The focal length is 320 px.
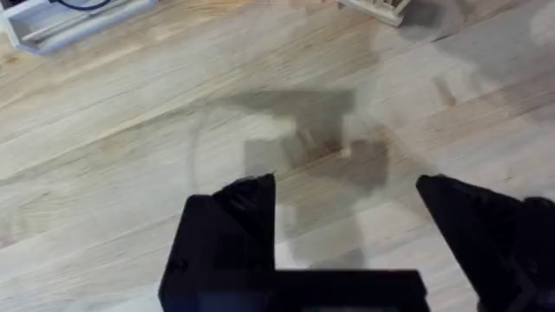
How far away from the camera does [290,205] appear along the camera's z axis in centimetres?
44.3

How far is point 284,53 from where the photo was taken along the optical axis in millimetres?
426

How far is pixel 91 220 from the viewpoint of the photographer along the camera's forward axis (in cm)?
45.2

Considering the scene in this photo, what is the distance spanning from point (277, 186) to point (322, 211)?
0.072m

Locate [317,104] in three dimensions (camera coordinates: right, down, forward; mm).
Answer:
(59, -75, 431)

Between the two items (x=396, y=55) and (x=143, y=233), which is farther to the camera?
(x=143, y=233)

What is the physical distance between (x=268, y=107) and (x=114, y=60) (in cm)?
22.0

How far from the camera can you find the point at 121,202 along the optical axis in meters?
0.448

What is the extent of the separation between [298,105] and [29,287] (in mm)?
472

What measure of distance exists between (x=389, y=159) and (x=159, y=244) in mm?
347

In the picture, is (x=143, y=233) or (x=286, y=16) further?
(x=143, y=233)

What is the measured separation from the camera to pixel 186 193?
1.461ft

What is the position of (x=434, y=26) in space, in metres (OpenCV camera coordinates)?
(0.212, -0.176, 0.418)

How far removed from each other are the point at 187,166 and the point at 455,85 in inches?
15.02

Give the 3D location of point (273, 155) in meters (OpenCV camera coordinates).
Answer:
(-0.002, -0.005, 0.438)

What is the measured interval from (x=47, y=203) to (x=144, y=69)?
0.237 metres

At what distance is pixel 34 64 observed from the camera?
436 mm

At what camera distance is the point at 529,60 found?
41.9 centimetres

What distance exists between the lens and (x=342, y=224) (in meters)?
0.443

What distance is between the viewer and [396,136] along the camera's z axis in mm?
431
